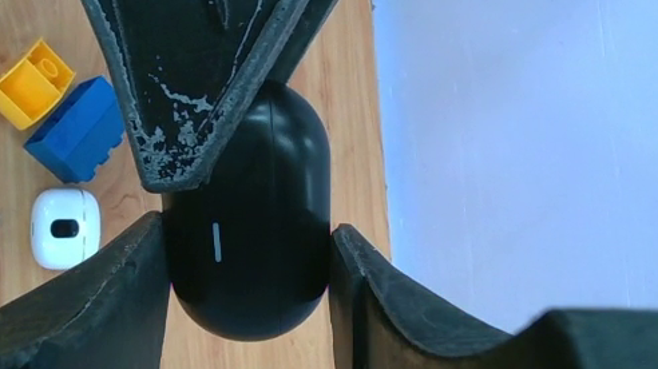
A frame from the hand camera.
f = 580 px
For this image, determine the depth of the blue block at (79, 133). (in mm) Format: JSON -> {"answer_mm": 378}
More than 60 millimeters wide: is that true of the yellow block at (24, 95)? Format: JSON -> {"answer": false}
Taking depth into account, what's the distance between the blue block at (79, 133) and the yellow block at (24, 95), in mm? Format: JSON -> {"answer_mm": 46}
